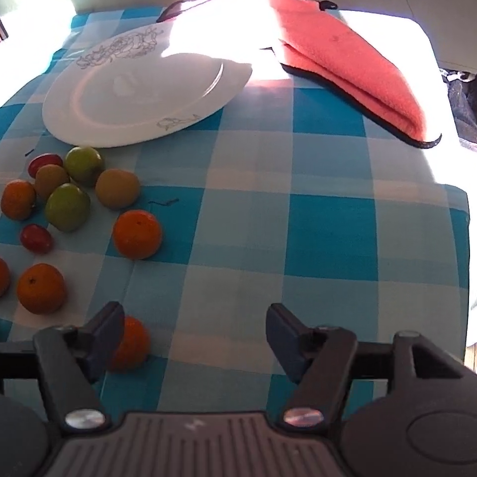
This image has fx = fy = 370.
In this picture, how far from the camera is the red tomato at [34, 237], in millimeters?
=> Maybe 244 millimeters.
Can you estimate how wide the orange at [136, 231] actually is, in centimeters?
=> Somewhere near 3.1 centimeters.
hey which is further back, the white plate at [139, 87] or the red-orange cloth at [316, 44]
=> The white plate.
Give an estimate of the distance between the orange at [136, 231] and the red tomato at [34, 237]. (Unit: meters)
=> Roughly 0.082 meters.
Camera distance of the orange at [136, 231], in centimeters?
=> 22.0 centimeters.
